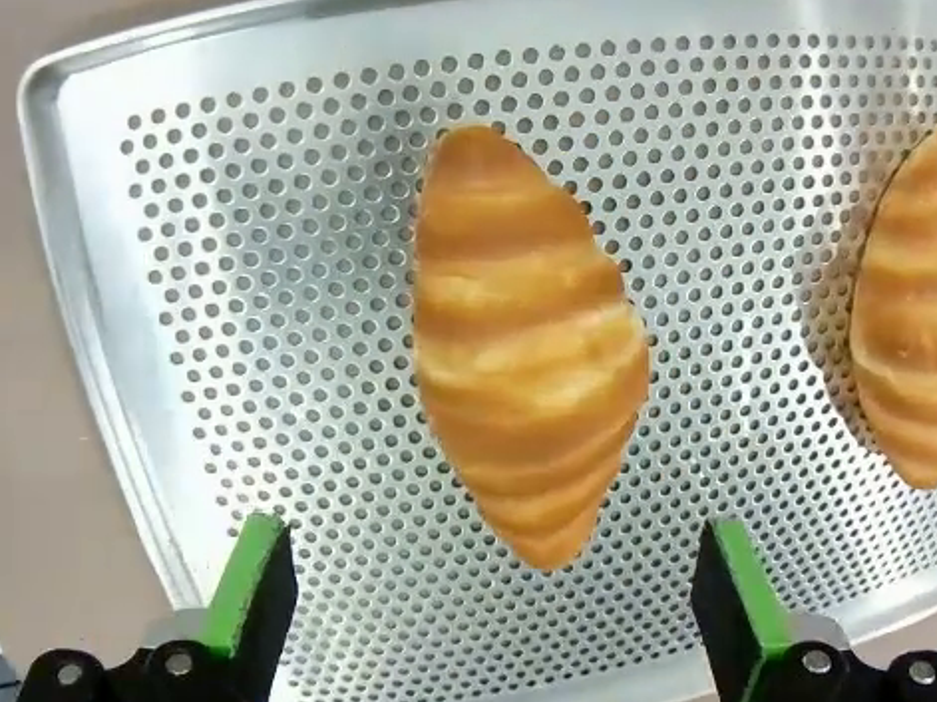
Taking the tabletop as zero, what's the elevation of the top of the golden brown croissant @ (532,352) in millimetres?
Approx. 50 mm
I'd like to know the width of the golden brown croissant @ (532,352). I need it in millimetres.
Approx. 66 mm
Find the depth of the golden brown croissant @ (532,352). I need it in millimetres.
Approx. 189 mm
